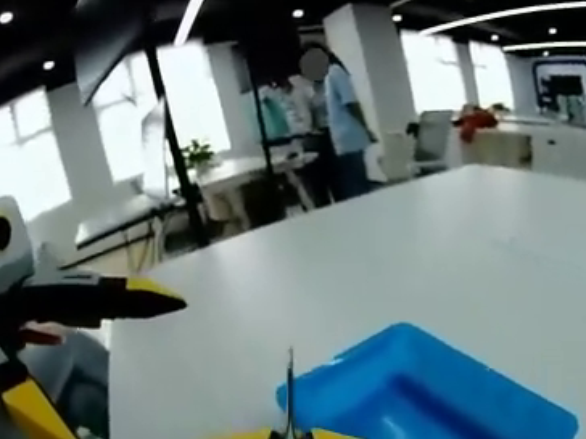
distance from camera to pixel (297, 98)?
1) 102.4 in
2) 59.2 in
1)
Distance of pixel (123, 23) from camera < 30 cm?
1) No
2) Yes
1)
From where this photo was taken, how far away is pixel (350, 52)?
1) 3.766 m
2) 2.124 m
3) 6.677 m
1)
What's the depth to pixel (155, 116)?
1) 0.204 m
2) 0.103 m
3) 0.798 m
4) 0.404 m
3)
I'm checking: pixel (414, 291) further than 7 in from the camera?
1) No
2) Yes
2)
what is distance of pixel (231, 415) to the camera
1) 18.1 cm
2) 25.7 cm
2)
